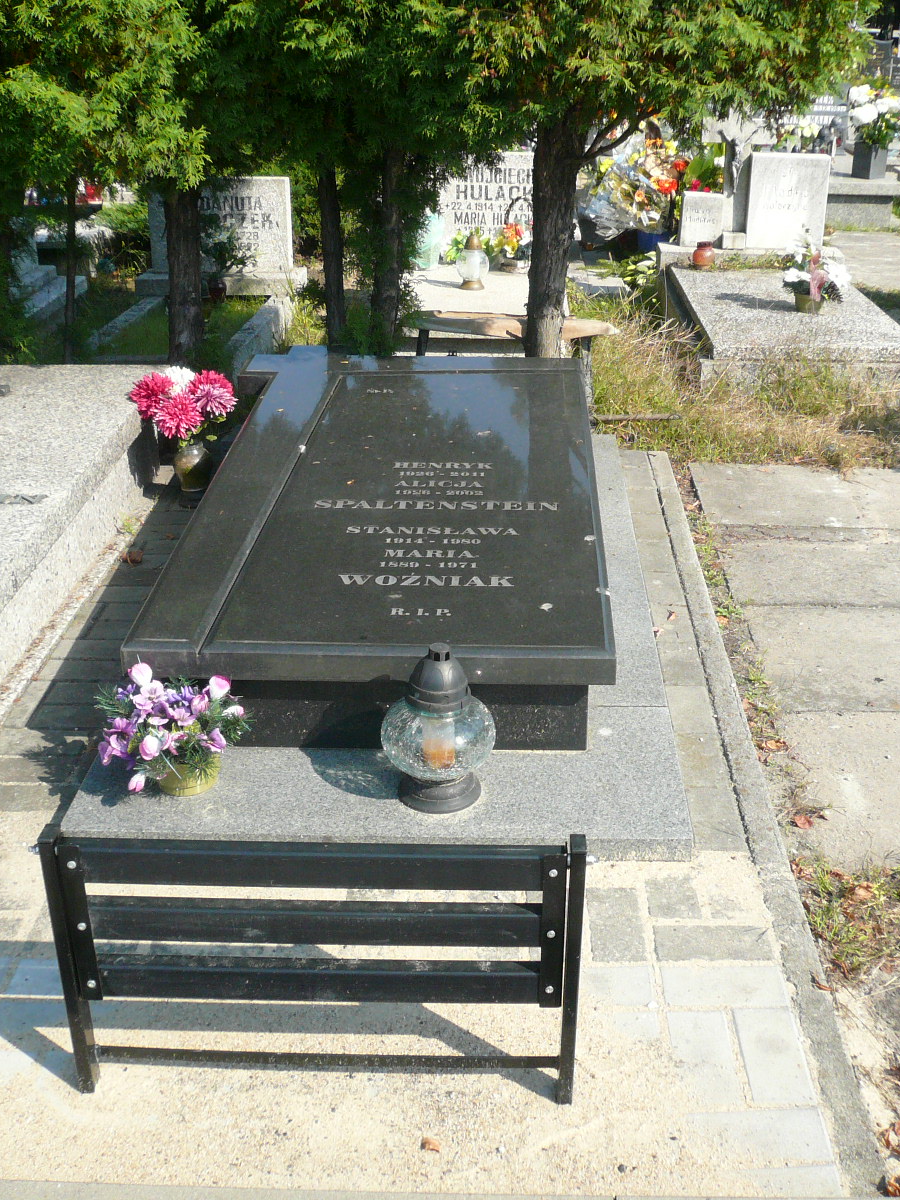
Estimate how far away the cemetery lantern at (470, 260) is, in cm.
605.7
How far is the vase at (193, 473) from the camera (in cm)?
438.1
